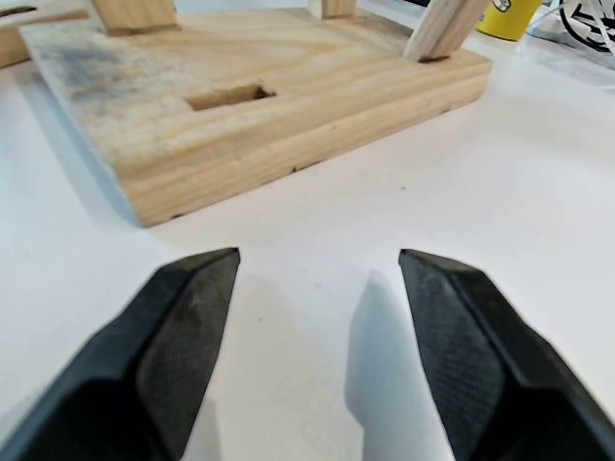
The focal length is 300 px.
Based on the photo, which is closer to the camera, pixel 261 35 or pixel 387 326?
pixel 387 326

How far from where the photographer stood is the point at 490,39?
0.393 meters

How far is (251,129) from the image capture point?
0.122 m

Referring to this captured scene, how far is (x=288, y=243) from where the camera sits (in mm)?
116

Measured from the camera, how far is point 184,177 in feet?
0.371

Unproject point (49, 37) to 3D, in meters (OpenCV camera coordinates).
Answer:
(-0.141, -0.105, 0.165)

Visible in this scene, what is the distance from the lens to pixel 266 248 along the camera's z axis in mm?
114

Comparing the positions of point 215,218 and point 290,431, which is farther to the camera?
point 215,218

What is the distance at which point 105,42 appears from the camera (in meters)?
0.166

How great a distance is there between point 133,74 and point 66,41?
0.060 metres

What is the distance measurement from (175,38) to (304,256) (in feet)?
0.515

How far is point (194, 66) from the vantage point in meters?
0.153

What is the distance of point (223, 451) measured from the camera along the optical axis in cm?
6.8

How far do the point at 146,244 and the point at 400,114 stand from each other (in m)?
0.152

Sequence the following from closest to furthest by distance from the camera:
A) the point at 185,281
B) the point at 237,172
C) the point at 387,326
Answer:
1. the point at 185,281
2. the point at 387,326
3. the point at 237,172

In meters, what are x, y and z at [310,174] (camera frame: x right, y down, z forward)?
(0.002, -0.028, 0.148)

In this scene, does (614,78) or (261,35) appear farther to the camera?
(614,78)

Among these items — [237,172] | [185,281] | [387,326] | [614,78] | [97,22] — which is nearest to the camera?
[185,281]

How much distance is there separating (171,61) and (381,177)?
12.2 cm

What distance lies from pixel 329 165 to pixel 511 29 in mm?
432

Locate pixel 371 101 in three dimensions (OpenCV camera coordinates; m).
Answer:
(0.033, -0.067, 0.159)

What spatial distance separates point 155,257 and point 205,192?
0.106ft

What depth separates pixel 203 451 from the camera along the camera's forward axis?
67 mm
